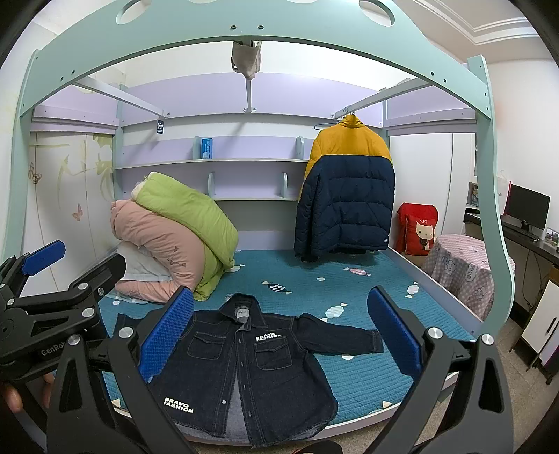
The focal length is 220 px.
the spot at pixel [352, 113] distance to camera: 104.1 centimeters
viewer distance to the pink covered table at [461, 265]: 77.4 centimeters
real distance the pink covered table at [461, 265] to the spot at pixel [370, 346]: 63.3 centimeters
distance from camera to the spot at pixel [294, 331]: 75.3 centimeters
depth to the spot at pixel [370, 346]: 65.5 centimeters
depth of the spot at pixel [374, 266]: 129.4 centimeters
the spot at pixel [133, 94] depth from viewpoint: 103.3 centimeters
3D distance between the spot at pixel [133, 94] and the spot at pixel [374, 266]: 207.1 centimeters
